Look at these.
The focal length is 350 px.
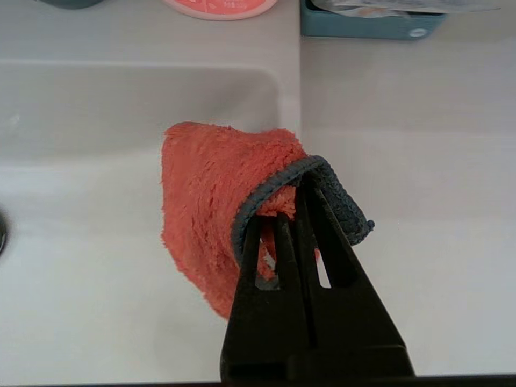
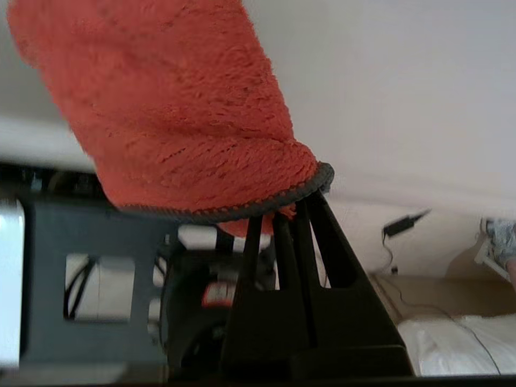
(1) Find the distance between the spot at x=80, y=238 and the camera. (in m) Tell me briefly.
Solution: The spot at x=80, y=238 is at a depth of 0.291 m.
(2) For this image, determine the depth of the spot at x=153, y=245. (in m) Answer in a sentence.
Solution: Looking through the camera, the spot at x=153, y=245 is about 0.319 m away.
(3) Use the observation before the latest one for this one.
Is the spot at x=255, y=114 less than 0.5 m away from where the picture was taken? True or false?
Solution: True.
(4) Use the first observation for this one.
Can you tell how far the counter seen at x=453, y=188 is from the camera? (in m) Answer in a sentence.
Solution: The counter seen at x=453, y=188 has a depth from the camera of 0.277 m.
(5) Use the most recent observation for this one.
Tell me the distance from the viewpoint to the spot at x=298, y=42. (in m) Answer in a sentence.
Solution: The estimated depth of the spot at x=298, y=42 from the camera is 0.213 m.
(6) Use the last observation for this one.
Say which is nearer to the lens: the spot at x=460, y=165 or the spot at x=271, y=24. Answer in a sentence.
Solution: Of the spot at x=271, y=24 and the spot at x=460, y=165, the one nearer the lens is the spot at x=271, y=24.
